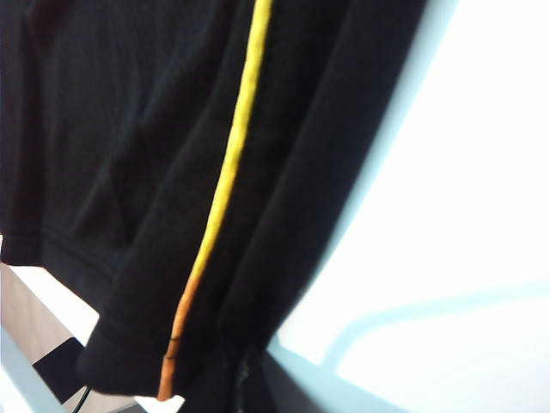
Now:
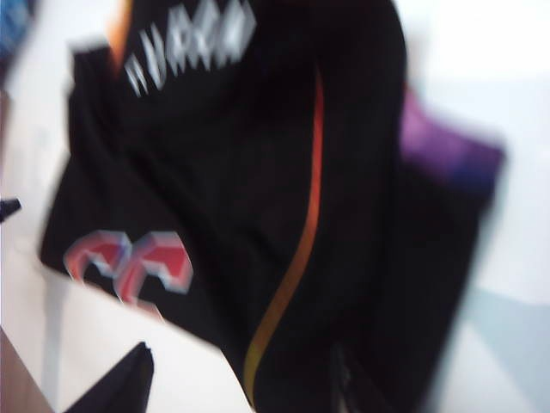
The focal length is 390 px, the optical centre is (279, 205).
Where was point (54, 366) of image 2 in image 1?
out of view
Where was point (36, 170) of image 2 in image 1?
out of view
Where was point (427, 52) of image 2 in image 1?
out of view
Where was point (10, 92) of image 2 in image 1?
out of view
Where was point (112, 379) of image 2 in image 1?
on the gripper
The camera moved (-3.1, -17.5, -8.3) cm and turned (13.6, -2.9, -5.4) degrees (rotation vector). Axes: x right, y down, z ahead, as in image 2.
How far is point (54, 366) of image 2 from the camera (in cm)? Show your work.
Match in image 1: out of view, so can't triangulate
Estimated depth ≈ 45.2 cm
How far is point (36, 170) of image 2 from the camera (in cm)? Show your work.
Match in image 1: out of view, so can't triangulate
Estimated depth ≈ 56.0 cm
